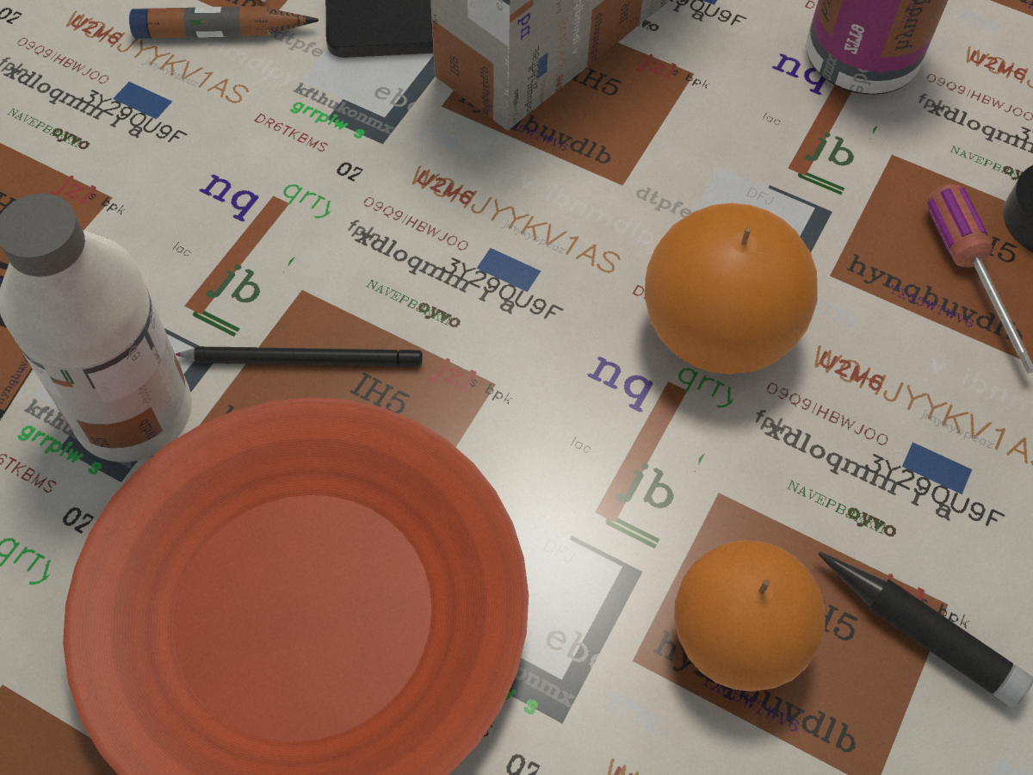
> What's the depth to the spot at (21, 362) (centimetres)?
about 62.0 cm
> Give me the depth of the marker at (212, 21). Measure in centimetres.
about 71.5 cm
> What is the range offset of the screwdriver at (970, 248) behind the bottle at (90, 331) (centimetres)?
about 13.7 cm
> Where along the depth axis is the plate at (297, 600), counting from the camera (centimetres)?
about 56.0 cm
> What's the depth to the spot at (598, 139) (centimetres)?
about 69.7 cm
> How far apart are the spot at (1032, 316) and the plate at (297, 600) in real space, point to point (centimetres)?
about 39.3 cm
